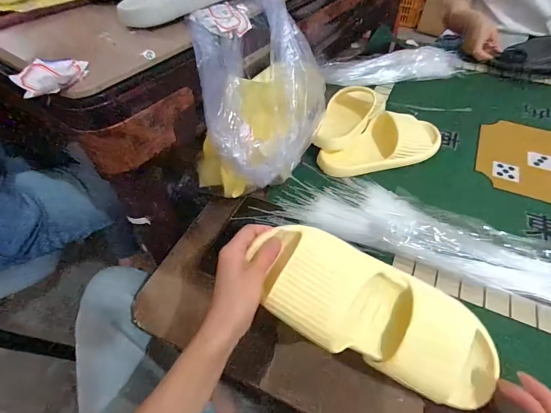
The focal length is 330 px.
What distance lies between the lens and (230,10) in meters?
0.454

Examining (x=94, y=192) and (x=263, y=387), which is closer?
(x=263, y=387)

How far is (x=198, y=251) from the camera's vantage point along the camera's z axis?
0.519 m

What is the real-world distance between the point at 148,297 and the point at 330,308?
0.289 meters

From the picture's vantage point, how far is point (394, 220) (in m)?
0.509

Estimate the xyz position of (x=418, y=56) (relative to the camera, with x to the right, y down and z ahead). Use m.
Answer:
(0.361, -0.379, 0.803)

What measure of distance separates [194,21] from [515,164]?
62.6 cm

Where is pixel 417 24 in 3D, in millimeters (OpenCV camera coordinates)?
(1085, -1392, 2422)

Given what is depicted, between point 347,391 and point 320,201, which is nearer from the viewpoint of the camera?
point 347,391

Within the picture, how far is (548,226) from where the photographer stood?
528 mm

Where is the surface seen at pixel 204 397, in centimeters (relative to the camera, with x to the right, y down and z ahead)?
(-7.0, 19.0, 33.4)

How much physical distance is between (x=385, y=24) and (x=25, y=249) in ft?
3.494

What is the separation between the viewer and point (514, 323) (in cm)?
43.3

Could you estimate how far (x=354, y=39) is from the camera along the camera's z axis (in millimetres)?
960

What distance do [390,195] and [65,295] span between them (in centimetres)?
60.0

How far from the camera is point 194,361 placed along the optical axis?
313mm

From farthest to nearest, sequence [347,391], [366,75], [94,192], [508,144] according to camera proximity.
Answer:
[366,75] → [508,144] → [94,192] → [347,391]

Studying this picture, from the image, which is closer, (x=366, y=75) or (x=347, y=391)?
(x=347, y=391)

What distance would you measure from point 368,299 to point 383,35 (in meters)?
0.934

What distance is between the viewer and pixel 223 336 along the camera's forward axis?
0.318 meters

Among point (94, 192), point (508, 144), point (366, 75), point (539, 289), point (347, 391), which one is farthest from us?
point (366, 75)

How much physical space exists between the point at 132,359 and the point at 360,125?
1.855 feet

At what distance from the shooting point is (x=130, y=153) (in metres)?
0.413
